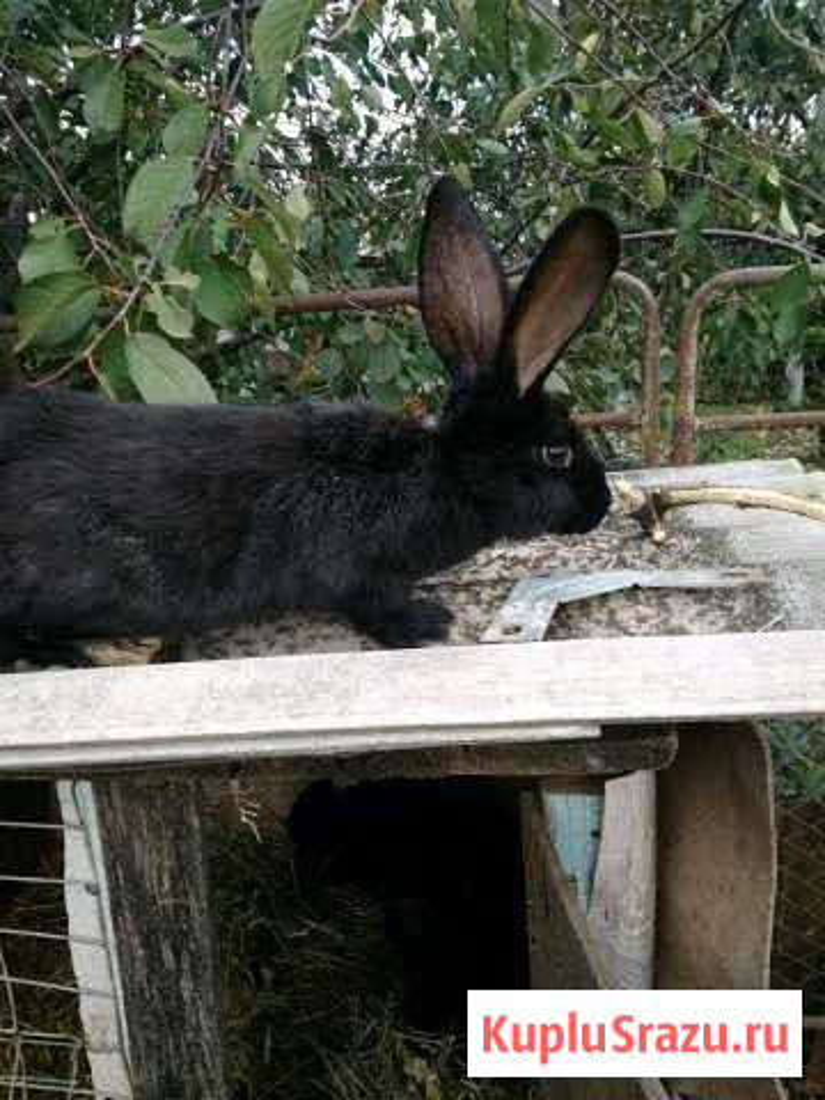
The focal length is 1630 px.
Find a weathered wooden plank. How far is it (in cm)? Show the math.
Pixel: (489, 759)
Edges: (250, 773), (677, 745)
Size in the image = sqrt((677 - 250)^2 + (773 - 745)^2) = 428 px
Actual size ≈ 26.9 cm
Distance from the camera = focal length * actual size / size in the image = 1630 * 26.9 / 428 = 102.4 cm
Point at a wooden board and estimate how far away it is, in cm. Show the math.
Pixel: (626, 883)
Edges: (624, 988), (629, 775)
Size in the image = sqrt((629 - 624)^2 + (988 - 775)^2) = 213 px
Actual size ≈ 16.5 cm
Distance from the camera = focal length * actual size / size in the image = 1630 * 16.5 / 213 = 126.3 cm
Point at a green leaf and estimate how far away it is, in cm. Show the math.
Pixel: (166, 372)
Edges: (124, 344), (214, 402)
Size in the image = sqrt((214 - 124)^2 + (402 - 344)^2) = 107 px
Actual size ≈ 7.1 cm
Distance from the camera = focal length * actual size / size in the image = 1630 * 7.1 / 107 = 108.2 cm
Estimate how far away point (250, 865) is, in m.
1.705
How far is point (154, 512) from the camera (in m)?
1.108
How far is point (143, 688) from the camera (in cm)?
97.8
